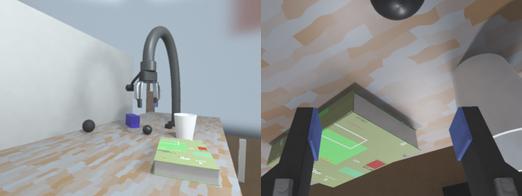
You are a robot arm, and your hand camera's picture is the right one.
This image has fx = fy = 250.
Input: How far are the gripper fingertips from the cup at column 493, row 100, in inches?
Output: 5.0
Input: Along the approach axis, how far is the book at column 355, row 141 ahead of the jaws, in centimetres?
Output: 9.2
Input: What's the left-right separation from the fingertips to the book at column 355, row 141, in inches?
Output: left 0.9
